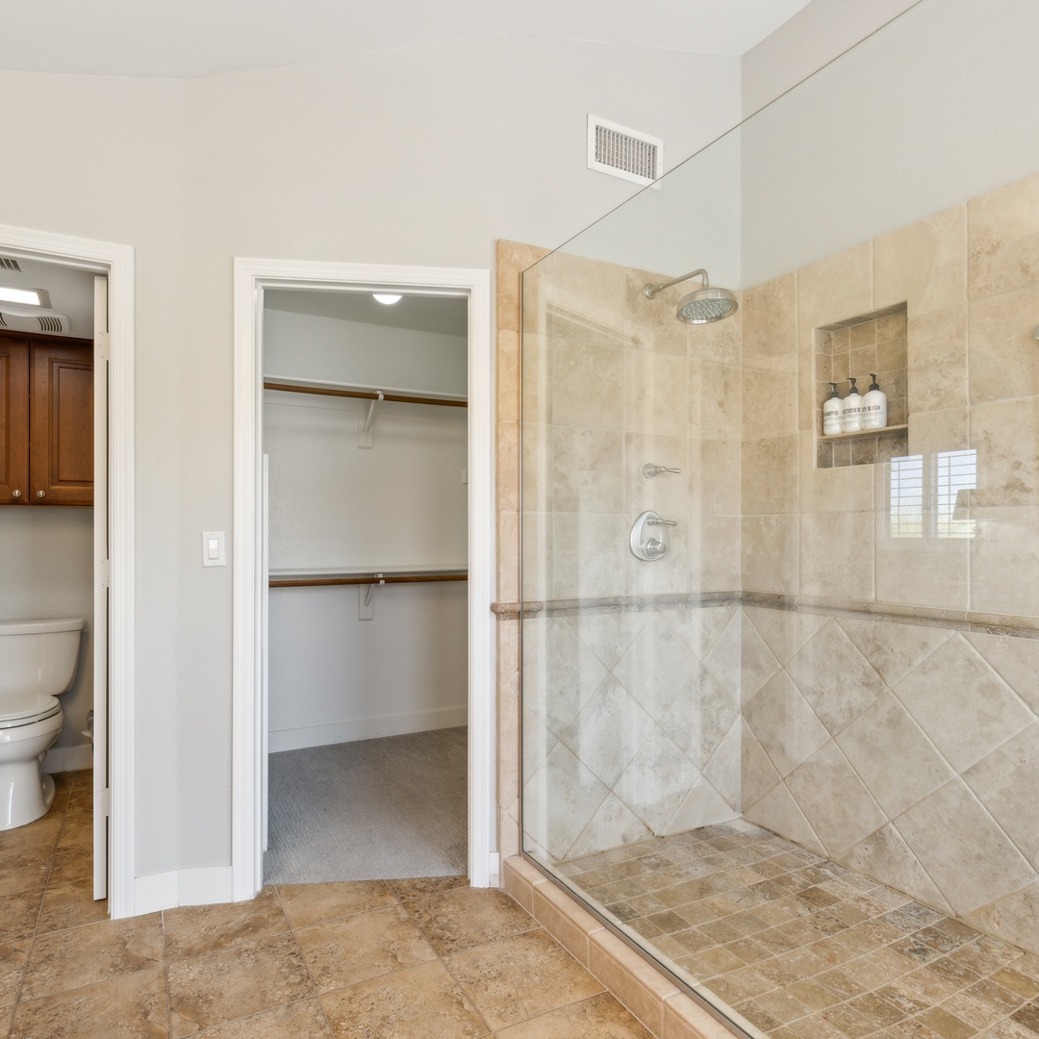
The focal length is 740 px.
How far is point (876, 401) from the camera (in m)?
1.52
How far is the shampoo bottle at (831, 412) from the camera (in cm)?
160.4
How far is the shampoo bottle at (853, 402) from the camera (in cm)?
156.4
